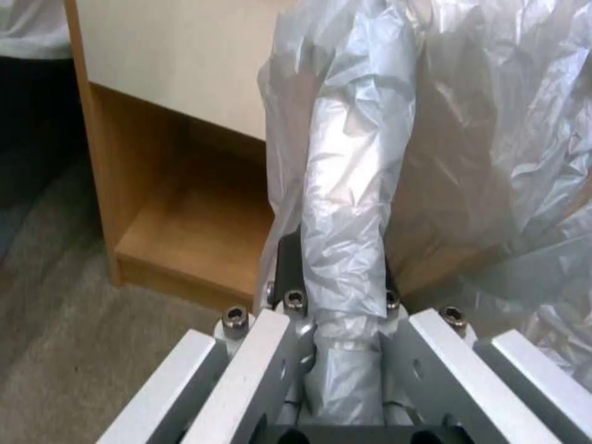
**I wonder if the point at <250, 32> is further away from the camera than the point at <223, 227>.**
no

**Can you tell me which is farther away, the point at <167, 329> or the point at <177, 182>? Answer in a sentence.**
The point at <177, 182> is further.

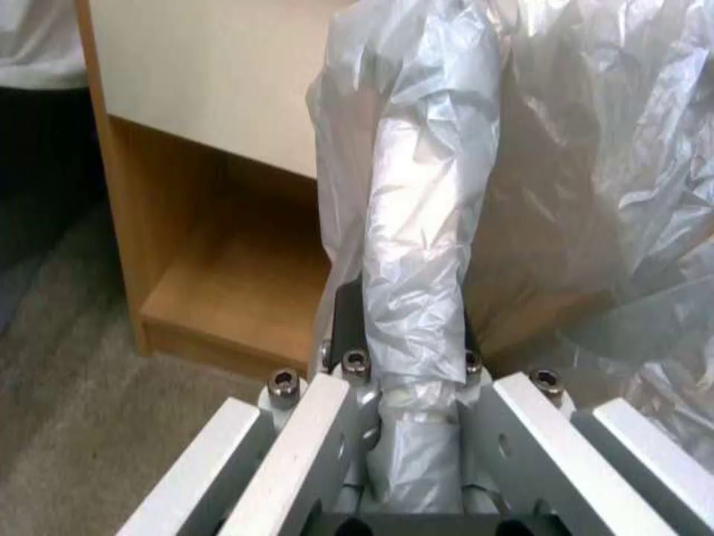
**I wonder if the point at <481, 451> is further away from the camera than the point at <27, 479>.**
no

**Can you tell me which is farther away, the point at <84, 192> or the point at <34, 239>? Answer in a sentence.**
The point at <84, 192> is further.

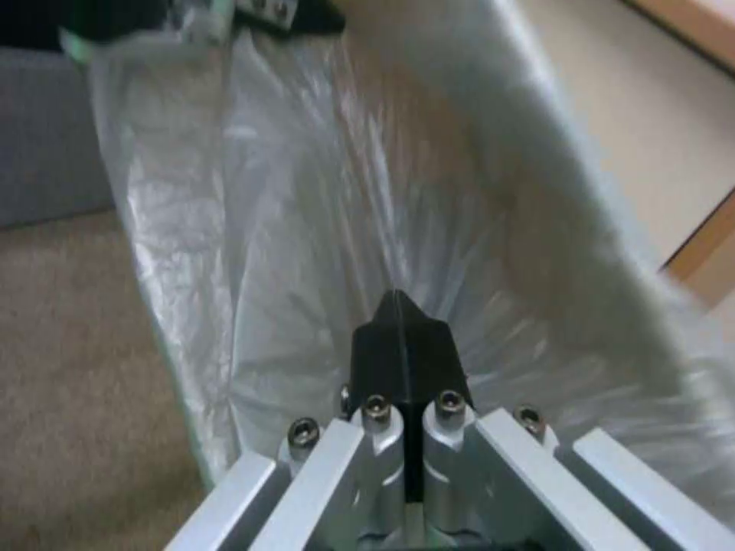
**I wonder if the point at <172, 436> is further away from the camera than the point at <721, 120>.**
yes

